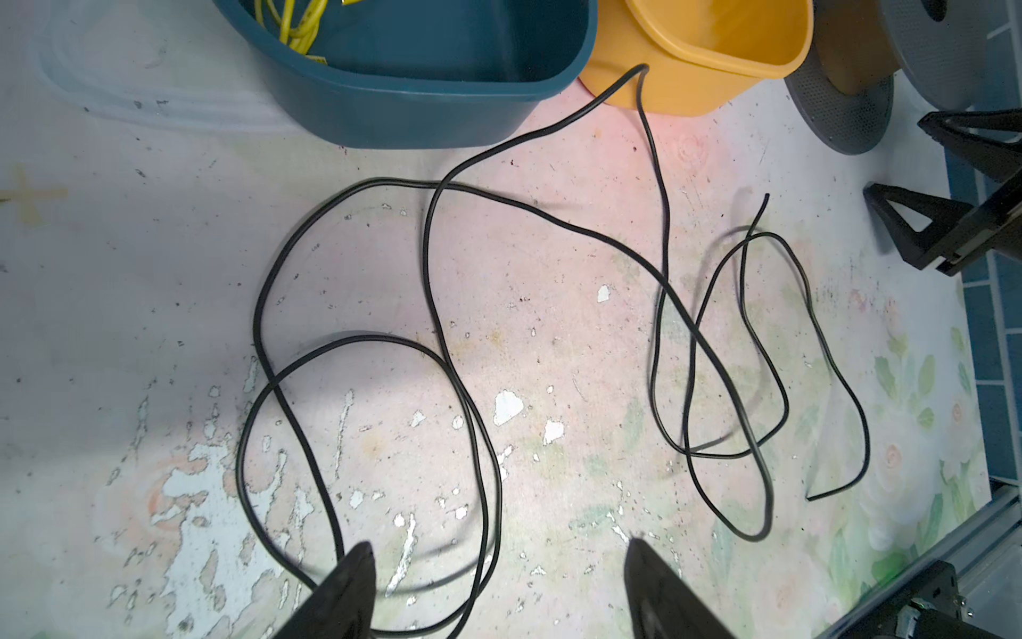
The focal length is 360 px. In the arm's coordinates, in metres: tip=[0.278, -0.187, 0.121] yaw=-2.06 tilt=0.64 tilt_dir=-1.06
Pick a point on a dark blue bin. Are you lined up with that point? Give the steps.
Dark blue bin: pixel (392, 49)
Where the gripper would land if lowered vertically: (417, 461)
Offset right in the image ~ -0.018 m
Offset up in the image ~ 0.212 m
Image right, in the arm's axes = (cos(yaw), sin(yaw)) = (cos(-2.06), sin(-2.06)) = (-0.470, -0.883)
Image up, in the arm's axes = (-sin(yaw), cos(yaw)) = (0.883, -0.470)
Move = offset right * image right + offset up * image up = -0.018 * (-0.470, -0.883) + 0.212 * (0.883, -0.470) = (0.196, -0.084) m
Target = tip + move = (0.278, -0.187) + (0.196, -0.084) = (0.474, -0.271) m
Length of the move = sqrt(0.196**2 + (-0.084)**2) = 0.213 m
Lined up (within 0.02 m)? 0.213 >= 0.02, so no
